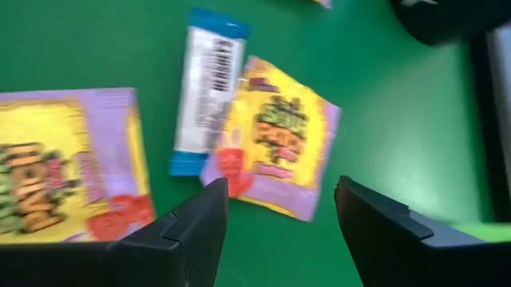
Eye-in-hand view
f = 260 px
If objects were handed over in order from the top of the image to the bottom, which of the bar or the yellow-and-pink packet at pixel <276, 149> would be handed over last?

the yellow-and-pink packet

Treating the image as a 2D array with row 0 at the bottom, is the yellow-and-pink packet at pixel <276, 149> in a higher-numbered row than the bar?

no

